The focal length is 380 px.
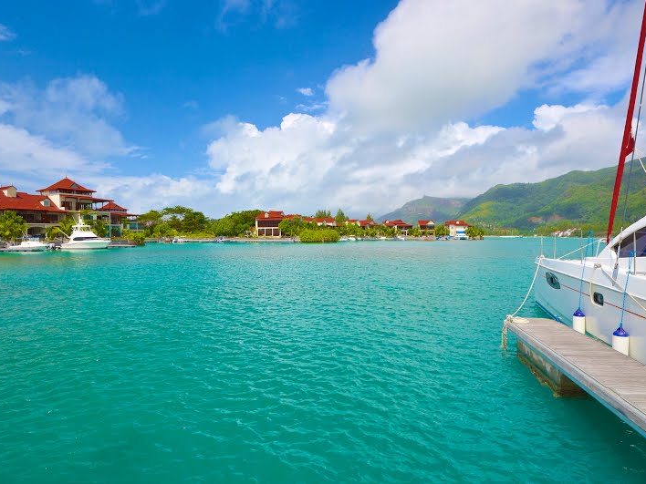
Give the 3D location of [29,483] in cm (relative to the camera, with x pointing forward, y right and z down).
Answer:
(646, -499, 411)

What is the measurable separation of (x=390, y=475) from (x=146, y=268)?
40622mm

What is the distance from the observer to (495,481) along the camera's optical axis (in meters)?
6.48

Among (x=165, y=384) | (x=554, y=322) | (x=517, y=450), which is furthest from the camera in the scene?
(x=554, y=322)

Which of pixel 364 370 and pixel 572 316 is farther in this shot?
pixel 572 316

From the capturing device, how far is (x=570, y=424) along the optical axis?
8.28m

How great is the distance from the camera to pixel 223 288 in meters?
27.6

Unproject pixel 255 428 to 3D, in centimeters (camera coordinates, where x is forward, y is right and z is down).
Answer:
(823, -145, 405)

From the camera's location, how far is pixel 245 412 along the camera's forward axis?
895cm

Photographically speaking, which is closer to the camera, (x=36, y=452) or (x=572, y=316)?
(x=36, y=452)

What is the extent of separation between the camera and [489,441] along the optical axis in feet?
25.2

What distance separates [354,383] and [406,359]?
8.36 ft

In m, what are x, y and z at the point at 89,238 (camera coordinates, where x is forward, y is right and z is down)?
(76.87, -47.12, -0.70)

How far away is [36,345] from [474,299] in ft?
69.5

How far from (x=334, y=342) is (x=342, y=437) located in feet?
20.7

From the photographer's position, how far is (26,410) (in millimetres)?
9021

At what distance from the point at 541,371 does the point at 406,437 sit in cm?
508

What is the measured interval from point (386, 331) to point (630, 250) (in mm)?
8669

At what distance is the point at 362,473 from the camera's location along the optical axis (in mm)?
6764

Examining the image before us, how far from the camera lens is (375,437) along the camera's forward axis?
7.87 metres

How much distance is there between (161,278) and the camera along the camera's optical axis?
33.1 meters

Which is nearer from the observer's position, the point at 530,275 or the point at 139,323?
the point at 139,323

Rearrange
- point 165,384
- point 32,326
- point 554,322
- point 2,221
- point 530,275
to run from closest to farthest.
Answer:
1. point 165,384
2. point 554,322
3. point 32,326
4. point 530,275
5. point 2,221
